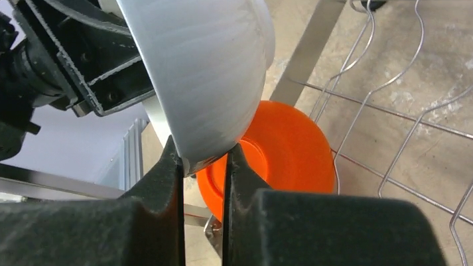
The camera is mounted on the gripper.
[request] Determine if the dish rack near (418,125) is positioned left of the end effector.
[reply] no
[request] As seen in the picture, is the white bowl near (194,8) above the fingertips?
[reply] Yes.
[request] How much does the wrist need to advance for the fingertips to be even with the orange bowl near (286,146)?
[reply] Still 2.5 centimeters.
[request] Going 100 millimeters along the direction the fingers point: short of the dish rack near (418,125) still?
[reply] no
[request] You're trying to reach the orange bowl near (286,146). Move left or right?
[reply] Right, I think.
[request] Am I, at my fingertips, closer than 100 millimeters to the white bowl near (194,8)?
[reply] yes
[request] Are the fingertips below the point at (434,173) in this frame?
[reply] No.
